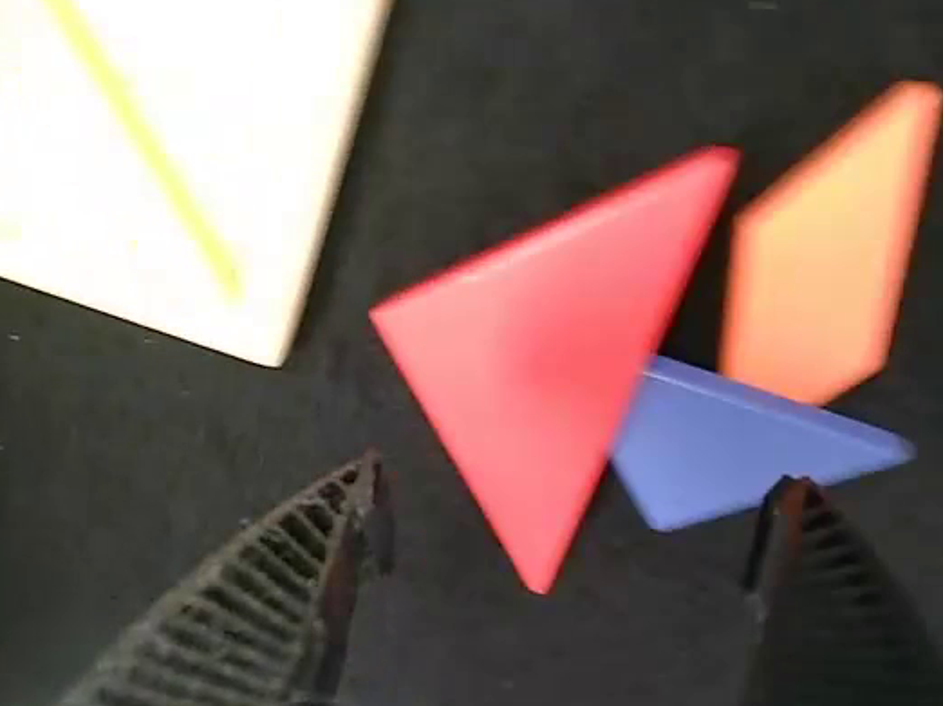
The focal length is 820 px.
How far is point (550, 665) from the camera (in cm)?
19.5
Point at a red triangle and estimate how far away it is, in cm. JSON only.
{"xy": [553, 356], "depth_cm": 15.2}
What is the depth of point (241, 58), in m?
0.136
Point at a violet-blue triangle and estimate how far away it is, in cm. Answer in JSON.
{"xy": [745, 455], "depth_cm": 15.7}
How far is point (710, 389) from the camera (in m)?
0.152
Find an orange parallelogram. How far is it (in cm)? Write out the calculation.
Location: (826, 250)
Opposite edges: (786, 396), (849, 121)
Size in the image = sqrt((849 - 786)^2 + (396 - 121)^2) = 282 px
Physical size: about 5.1 cm
Depth = focal length * physical size / size in the image = 820 * 5.1 / 282 = 14.8 cm
